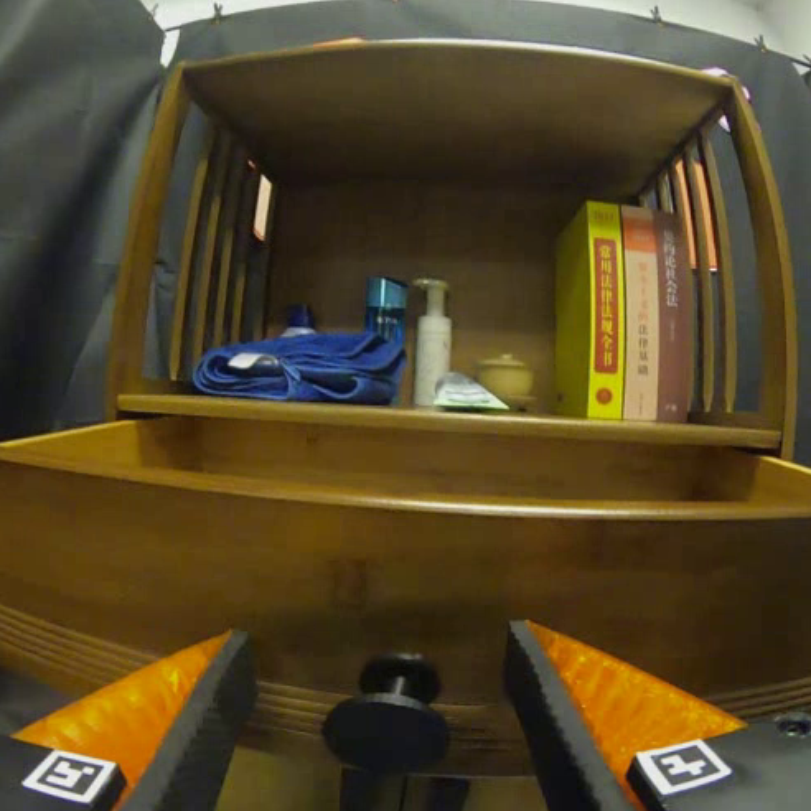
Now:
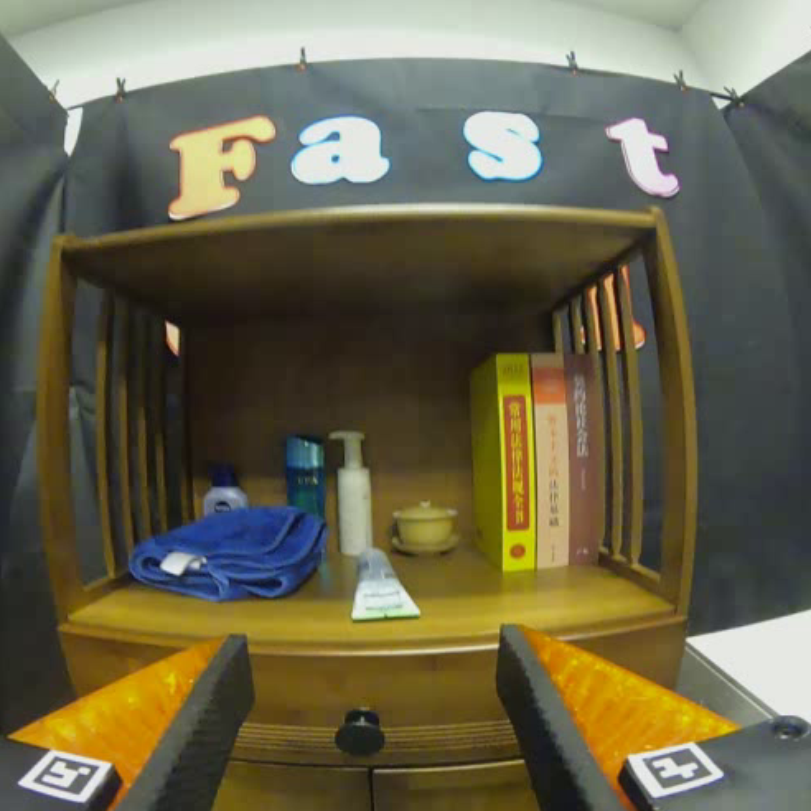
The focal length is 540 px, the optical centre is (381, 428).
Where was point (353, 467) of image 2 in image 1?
[435, 314]
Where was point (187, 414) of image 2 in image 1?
[269, 269]
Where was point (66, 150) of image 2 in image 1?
[163, 62]
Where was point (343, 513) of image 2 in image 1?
[421, 354]
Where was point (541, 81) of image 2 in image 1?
[626, 29]
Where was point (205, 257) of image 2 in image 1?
[313, 88]
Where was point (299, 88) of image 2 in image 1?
[392, 16]
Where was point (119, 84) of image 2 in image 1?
[216, 9]
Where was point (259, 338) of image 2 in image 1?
[351, 199]
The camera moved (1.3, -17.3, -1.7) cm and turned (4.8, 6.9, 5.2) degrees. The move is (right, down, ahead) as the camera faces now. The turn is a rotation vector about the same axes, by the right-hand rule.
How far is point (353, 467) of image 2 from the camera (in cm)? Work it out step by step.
Match in image 1: (435, 314)
Lens distortion: too large to triangulate
Estimated depth ≈ 75.4 cm
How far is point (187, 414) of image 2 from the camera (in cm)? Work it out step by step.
Match in image 1: (269, 269)
Lens distortion: too large to triangulate
Estimated depth ≈ 77.2 cm
